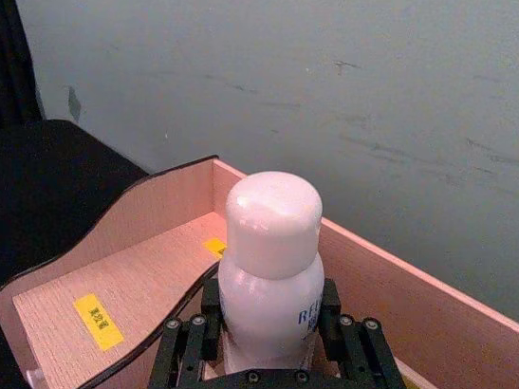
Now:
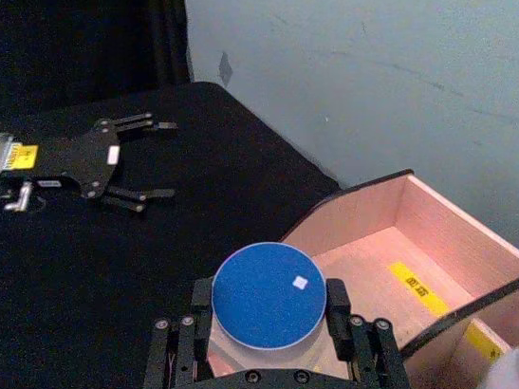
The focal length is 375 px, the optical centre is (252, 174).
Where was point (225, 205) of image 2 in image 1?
[66, 229]
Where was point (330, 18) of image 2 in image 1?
[153, 41]
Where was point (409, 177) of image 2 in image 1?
[215, 162]
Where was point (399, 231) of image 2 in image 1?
[218, 215]
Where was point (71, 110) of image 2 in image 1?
out of view
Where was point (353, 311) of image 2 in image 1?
[165, 284]
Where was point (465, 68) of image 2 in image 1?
[254, 69]
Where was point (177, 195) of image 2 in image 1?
[12, 227]
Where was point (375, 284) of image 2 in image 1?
[190, 259]
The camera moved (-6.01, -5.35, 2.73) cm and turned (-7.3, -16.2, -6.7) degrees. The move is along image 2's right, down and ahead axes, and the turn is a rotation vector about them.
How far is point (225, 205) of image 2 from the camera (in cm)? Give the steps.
In image 1: (66, 229)
Lens distortion: small
Corrected for the turn = (66, 229) rotated by (7.3, 16.2, 6.7) degrees = (183, 164)
Shift in x = 183 - 225 = -42 px
Pixels from centre = 183 - 252 = -69 px
Depth = (focal length × move right - pixels from centre × move ahead) / shift = (375 × (-6.01) - (-69) × 2.73) / (-42) = (-2253.75 - (-188.37)) / (-42) = -2065.38 / (-42) = 49.2 cm
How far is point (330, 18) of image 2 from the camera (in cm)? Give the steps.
In image 1: (153, 41)
Lens distortion: small
Corrected for the turn = (153, 41) rotated by (7.3, 16.2, 6.7) degrees = (278, -16)
Shift in x = 278 - 330 = -52 px
Pixels from centre = 278 - 252 = 26 px
Depth = (focal length × move right - pixels from centre × move ahead) / shift = (375 × (-6.01) - 26 × 2.73) / (-52) = (-2253.75 - 70.98) / (-52) = -2324.73 / (-52) = 44.7 cm
